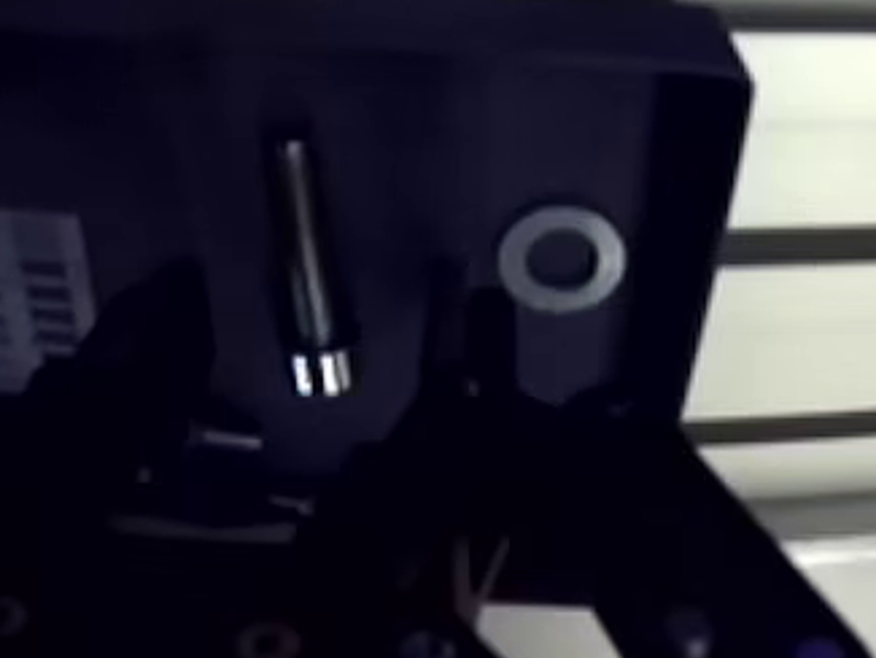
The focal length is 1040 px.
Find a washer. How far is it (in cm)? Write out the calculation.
Location: (559, 219)
Edges: (497, 260), (623, 260)
Apparent span = 623 - 497 = 126 px
Physical span ≈ 2.3 cm
Distance = focal length · physical span / apparent span = 1040 · 2.3 / 126 = 19.0 cm
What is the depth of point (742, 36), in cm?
17.7
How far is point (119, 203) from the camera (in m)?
0.188
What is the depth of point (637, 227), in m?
0.187
